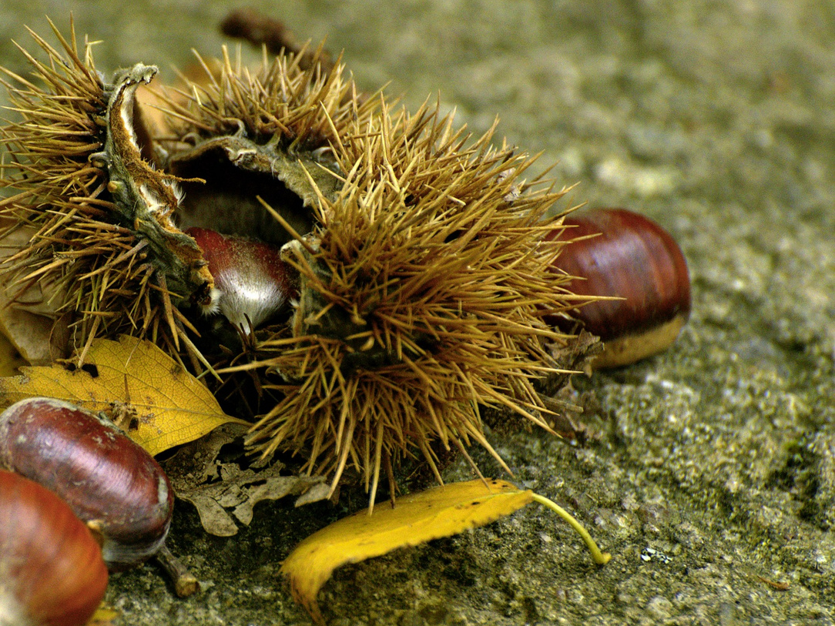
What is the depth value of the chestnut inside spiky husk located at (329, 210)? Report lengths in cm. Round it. Maybe 19 cm.
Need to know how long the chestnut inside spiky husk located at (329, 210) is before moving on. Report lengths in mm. Estimated 81 mm.
